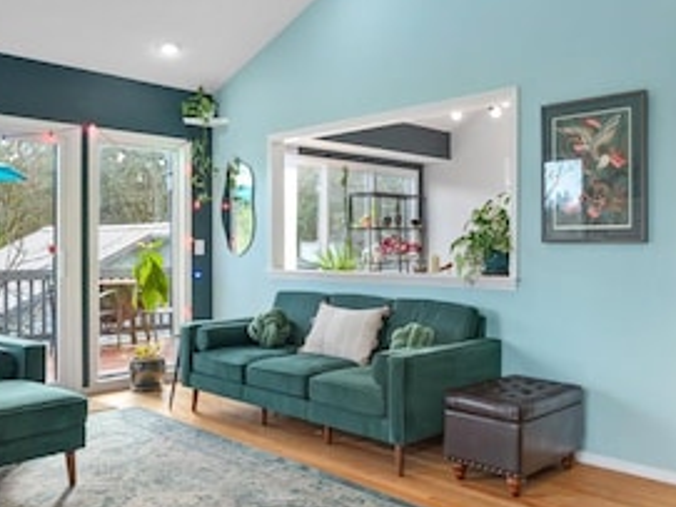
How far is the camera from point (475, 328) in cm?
407

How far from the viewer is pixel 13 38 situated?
17.6ft

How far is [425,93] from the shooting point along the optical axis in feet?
14.9

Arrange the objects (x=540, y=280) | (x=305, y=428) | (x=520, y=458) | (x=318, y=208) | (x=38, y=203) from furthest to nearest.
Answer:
(x=318, y=208), (x=38, y=203), (x=305, y=428), (x=540, y=280), (x=520, y=458)

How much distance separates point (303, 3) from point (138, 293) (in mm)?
2704

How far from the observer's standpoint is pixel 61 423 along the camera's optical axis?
11.5 ft

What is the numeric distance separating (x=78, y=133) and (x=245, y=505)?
3.75m

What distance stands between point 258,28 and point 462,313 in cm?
303

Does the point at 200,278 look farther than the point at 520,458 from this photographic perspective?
Yes

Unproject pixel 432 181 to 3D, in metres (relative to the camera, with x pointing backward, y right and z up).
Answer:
(-9.42, 1.37, 1.00)

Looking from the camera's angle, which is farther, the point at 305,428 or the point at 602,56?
the point at 305,428

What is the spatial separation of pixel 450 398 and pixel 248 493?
110 cm

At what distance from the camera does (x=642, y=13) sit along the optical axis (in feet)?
11.0

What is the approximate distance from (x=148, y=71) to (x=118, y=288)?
6.08 ft

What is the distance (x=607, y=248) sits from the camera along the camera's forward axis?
3507 millimetres

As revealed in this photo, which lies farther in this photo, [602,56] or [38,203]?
[38,203]

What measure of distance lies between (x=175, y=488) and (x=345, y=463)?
0.89 meters

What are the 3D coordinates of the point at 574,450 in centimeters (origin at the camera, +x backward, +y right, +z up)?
(-356, 131, -108)

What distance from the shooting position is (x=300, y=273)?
18.4 feet

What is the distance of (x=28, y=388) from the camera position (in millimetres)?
3681

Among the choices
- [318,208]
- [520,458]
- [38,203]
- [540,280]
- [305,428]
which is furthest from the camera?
[318,208]

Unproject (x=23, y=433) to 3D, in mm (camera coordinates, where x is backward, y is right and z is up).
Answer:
(-3386, -1407, -832)

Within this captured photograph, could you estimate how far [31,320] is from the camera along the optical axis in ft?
19.4
